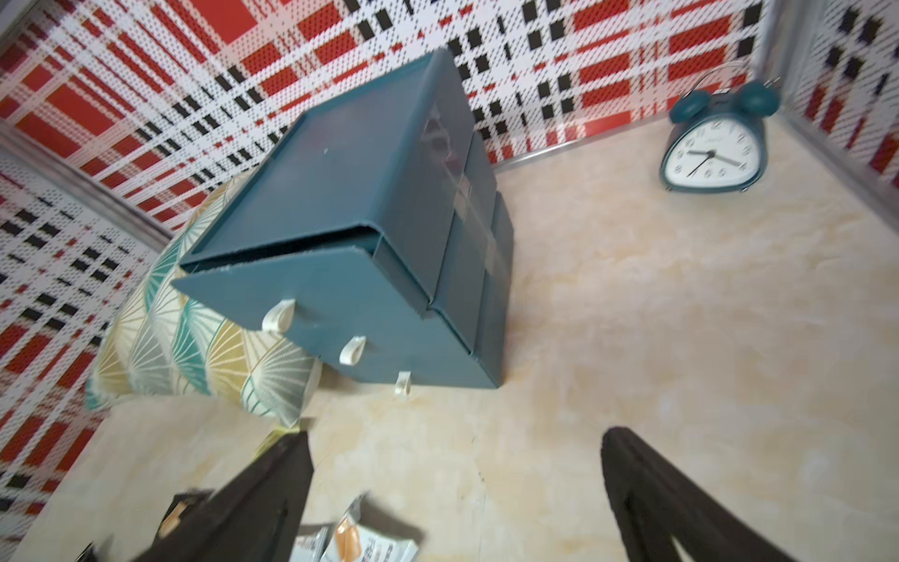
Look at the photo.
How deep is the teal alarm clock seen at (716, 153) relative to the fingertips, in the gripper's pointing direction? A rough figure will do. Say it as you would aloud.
eleven inches

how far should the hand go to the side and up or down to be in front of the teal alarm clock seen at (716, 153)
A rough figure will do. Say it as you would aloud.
ten inches to the right, two inches up

